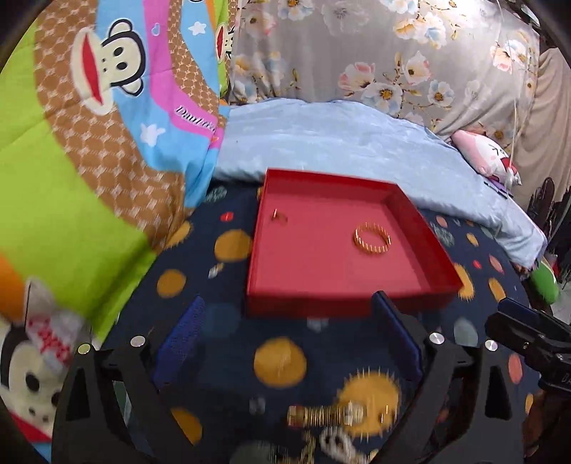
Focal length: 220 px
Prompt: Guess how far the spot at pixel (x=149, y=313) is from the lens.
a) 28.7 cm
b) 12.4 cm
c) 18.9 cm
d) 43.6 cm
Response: c) 18.9 cm

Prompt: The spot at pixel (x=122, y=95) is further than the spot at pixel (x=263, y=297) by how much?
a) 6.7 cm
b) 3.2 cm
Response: a) 6.7 cm

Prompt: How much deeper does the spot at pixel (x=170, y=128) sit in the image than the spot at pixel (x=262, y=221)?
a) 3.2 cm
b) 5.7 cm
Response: b) 5.7 cm

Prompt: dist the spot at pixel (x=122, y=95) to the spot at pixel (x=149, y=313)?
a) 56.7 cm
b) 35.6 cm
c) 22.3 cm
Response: b) 35.6 cm

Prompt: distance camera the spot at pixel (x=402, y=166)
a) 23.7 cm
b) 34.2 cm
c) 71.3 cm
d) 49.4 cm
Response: d) 49.4 cm

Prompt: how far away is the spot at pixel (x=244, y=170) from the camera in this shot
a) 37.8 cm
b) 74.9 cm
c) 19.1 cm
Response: a) 37.8 cm

